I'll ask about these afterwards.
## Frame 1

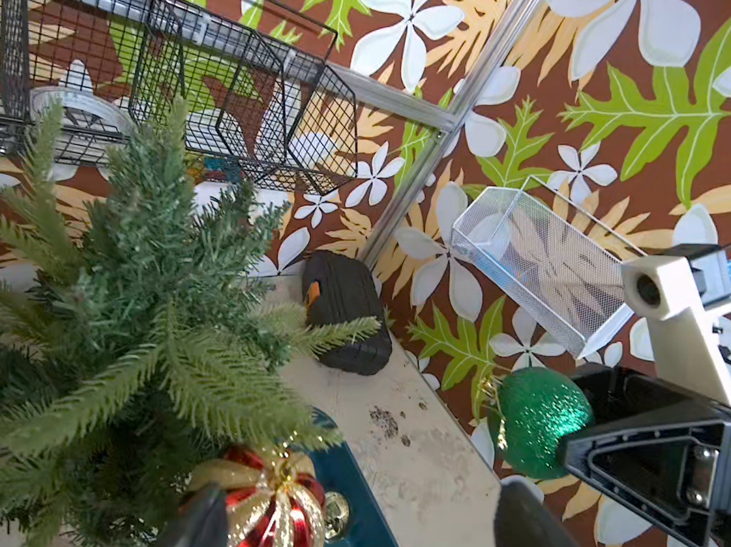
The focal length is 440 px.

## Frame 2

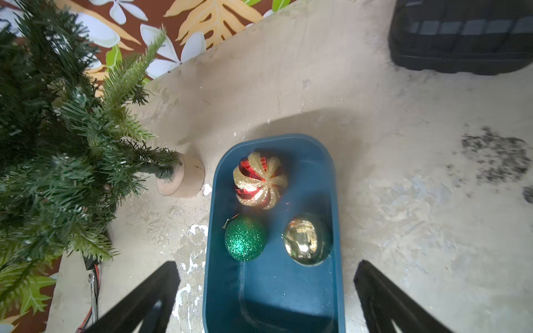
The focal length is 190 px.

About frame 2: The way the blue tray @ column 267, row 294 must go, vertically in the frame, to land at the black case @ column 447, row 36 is up.
